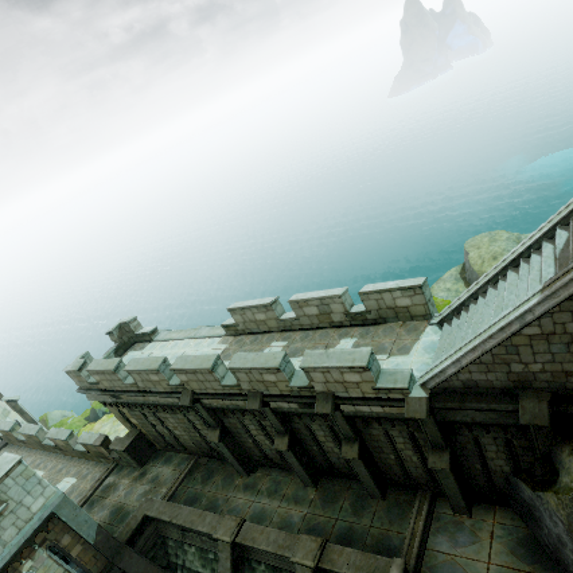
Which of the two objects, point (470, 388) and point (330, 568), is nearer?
point (470, 388)

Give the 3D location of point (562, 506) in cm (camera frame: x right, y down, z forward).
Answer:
(626, 498, 907)

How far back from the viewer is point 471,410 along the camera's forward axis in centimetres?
1040

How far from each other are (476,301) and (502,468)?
4.72 meters

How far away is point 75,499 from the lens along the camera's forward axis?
22787mm

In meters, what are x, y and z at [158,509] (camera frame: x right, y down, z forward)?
(-5.26, 9.32, 18.11)

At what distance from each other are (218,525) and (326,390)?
7.32m

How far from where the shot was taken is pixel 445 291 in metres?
22.6

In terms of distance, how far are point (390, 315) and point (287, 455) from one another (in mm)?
6340

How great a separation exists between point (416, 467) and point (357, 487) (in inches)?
115

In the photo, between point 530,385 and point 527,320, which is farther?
point 530,385

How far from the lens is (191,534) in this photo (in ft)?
56.0

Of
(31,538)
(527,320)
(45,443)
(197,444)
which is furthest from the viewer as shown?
(45,443)

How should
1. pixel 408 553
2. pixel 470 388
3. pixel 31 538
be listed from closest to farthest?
pixel 470 388 < pixel 408 553 < pixel 31 538

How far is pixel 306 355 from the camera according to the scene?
12717 mm

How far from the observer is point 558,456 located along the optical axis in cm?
957

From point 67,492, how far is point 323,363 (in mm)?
19288

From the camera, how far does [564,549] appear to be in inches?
379

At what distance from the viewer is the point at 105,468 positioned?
78.3 ft

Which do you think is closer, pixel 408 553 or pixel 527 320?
pixel 527 320

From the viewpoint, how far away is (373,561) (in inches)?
476

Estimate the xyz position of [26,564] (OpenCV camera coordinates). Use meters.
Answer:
(-8.65, 9.36, 14.89)

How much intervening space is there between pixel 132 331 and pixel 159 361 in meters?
6.85
